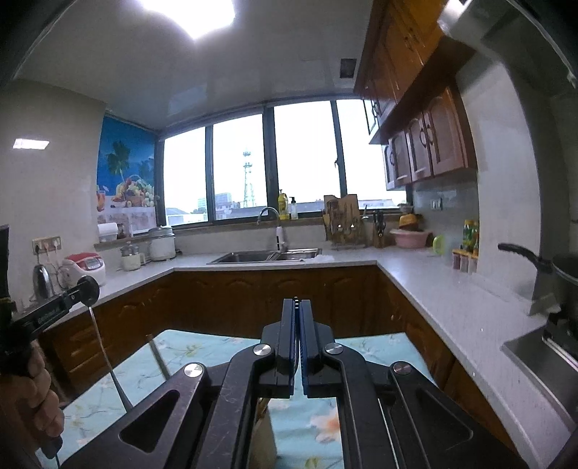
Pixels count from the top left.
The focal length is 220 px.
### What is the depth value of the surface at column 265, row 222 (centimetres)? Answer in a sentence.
Measured from the camera, the surface at column 265, row 222 is 180.8 centimetres away.

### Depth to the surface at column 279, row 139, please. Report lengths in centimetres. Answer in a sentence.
Along the camera's viewing axis, the surface at column 279, row 139 is 180.4 centimetres out.

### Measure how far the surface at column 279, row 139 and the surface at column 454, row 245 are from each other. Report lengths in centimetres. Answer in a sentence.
A straight line from the surface at column 279, row 139 to the surface at column 454, row 245 would be 160.8 centimetres long.

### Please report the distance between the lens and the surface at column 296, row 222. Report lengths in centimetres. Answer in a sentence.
Seen from the camera, the surface at column 296, row 222 lies at a depth of 175.4 centimetres.

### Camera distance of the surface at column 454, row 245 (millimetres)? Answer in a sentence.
The estimated depth of the surface at column 454, row 245 from the camera is 907 millimetres.

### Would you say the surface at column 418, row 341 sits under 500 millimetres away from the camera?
no

